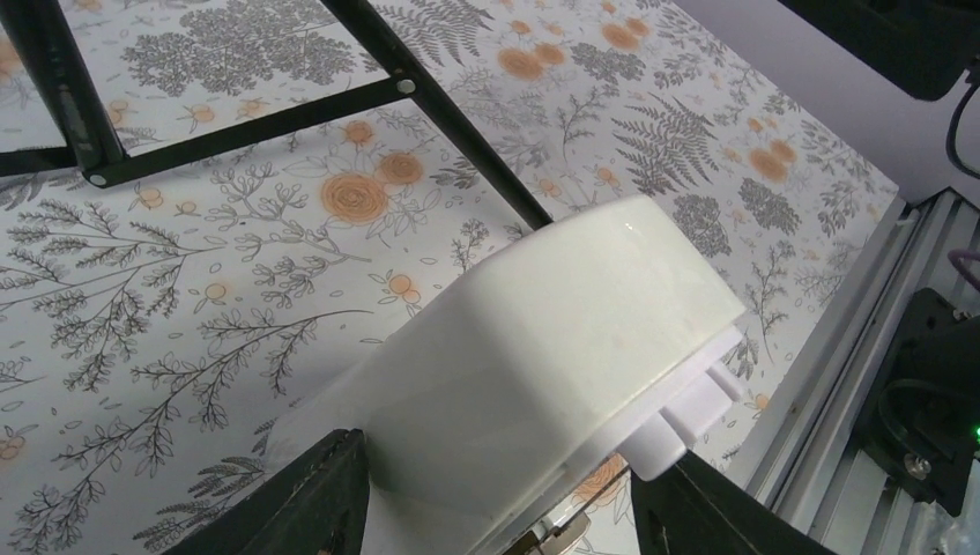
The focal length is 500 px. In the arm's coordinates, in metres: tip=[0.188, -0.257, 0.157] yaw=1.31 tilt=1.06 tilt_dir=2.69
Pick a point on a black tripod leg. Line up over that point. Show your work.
Black tripod leg: at (390, 51)
Spot straight below the gripper: (501, 457)
Error right in the image ≈ -0.036 m
Error up in the image ≈ 0.158 m
Image right, in the arm's axes = (cos(yaw), sin(yaw)) = (cos(1.31), sin(1.31)) = (0.258, 0.966)
Image up, in the arm's axes = (-sin(yaw), cos(yaw)) = (-0.966, 0.258)
Move = error right × image right + error up × image up = -0.036 × (0.258, 0.966) + 0.158 × (-0.966, 0.258) = (-0.162, 0.006) m
New position = tip + move = (0.188, -0.257) + (-0.162, 0.006) = (0.026, -0.251) m
Distance to move = √((-0.162)² + 0.006²) = 0.162 m
Lined up already (within 0.02 m)? 0.162 ≥ 0.02, so no
